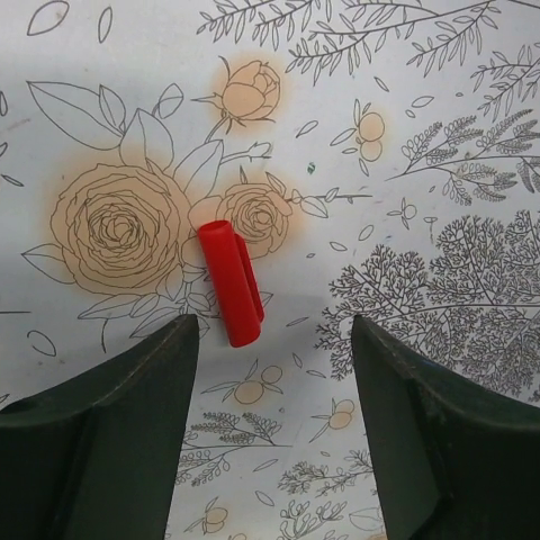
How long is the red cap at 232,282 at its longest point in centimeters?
4.2 cm end to end.

